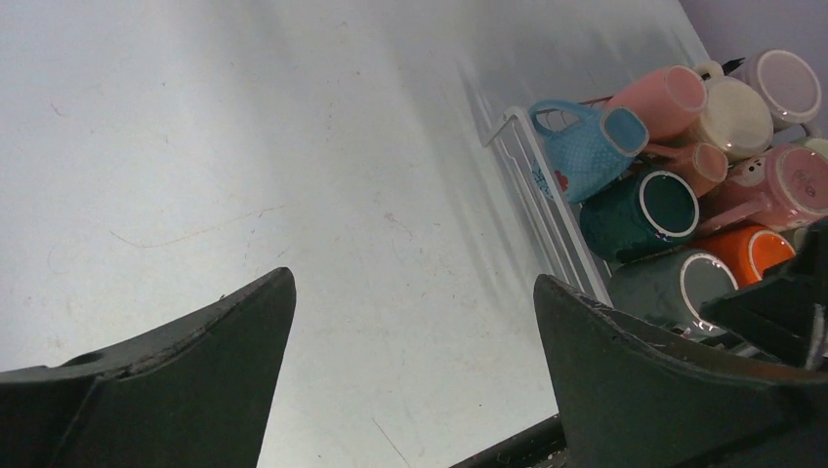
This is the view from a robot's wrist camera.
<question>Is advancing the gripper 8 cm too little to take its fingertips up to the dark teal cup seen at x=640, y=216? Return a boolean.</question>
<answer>True</answer>
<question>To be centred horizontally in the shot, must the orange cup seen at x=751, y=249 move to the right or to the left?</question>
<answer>Left</answer>
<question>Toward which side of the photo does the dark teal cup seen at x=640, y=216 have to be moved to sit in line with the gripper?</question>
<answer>Left</answer>
